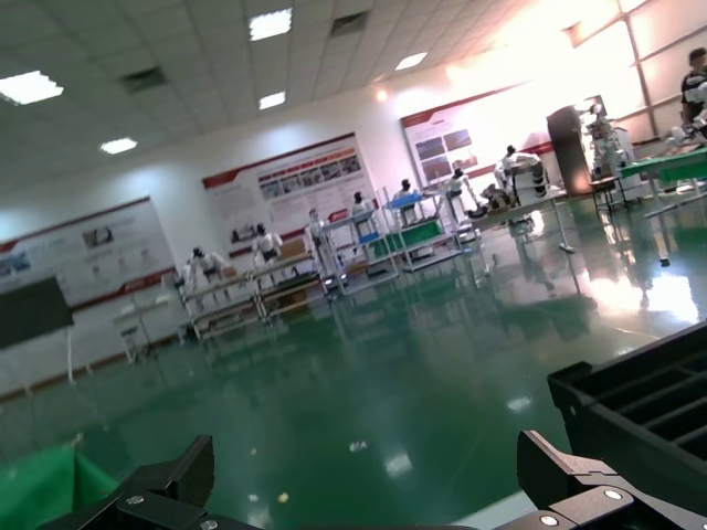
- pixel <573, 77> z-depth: 23 feet
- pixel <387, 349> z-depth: 12 feet
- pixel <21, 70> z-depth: 14 feet
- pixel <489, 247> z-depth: 20 feet
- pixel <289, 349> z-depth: 15 feet
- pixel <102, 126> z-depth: 19 feet
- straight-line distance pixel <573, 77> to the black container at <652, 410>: 27 feet
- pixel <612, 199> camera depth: 19 feet
